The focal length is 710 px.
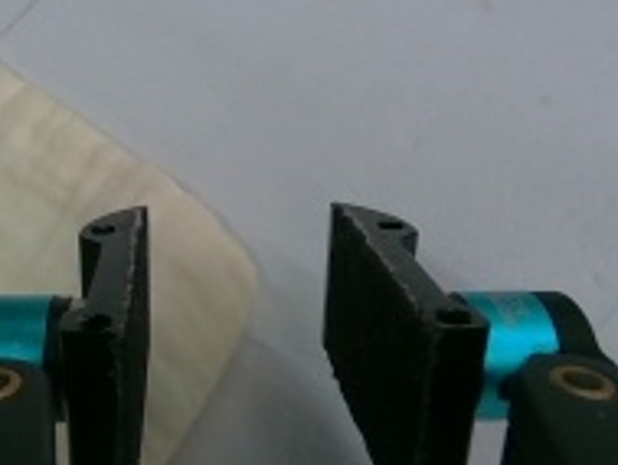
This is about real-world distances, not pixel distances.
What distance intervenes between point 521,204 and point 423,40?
3.8 cm

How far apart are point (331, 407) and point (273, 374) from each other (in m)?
0.011

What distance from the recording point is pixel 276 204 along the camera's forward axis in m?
0.131

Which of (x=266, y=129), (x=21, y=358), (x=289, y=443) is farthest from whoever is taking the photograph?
(x=266, y=129)

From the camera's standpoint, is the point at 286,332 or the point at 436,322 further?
the point at 286,332

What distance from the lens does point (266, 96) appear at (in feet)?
0.464

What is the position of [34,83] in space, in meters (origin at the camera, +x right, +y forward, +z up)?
(-0.058, 0.144, 0.032)

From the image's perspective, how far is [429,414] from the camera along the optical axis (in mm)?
75

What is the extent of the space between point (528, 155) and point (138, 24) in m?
0.082

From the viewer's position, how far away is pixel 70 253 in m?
0.128

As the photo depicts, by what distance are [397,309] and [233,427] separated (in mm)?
47

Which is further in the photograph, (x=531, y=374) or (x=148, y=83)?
(x=148, y=83)

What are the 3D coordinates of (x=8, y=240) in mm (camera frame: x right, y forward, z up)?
(-58, 129, -2)

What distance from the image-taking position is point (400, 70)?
143mm

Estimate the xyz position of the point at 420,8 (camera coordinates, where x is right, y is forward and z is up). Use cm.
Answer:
(2.1, 14.9, 4.5)

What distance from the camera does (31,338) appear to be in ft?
0.242

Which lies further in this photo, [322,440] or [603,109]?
[603,109]

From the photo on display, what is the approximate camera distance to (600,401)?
0.071 m

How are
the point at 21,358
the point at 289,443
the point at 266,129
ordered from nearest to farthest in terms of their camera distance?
the point at 21,358, the point at 289,443, the point at 266,129

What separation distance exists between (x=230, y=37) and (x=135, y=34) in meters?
0.021

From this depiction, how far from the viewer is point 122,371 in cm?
6.9

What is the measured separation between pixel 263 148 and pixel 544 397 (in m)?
0.079

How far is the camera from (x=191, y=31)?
148mm
